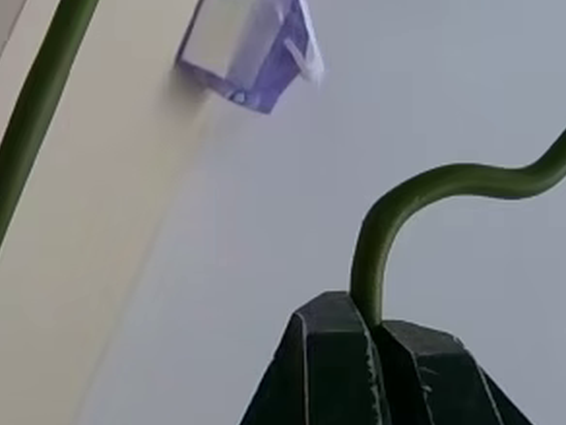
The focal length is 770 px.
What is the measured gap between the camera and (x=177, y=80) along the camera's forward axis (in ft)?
1.878

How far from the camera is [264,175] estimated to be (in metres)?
0.681

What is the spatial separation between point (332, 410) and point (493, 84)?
0.659 m

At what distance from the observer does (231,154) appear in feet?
2.246

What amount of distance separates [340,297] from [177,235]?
1.949ft

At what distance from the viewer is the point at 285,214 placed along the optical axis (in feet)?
2.220

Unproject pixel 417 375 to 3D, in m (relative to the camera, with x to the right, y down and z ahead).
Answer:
(0.013, 0.016, 0.071)

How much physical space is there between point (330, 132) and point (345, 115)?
0.021m

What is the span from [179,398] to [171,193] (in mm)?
180

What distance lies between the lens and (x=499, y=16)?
0.694 m

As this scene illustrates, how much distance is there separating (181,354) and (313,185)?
18.8cm

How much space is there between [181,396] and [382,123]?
0.298 m

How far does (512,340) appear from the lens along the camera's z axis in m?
0.631

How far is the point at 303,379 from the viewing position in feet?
0.234

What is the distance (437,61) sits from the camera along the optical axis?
69.0cm

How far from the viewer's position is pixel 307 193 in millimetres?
678

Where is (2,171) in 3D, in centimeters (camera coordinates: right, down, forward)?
(-3.5, -0.5, 9.9)

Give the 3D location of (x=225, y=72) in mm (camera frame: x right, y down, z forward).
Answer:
(-38, -95, 537)
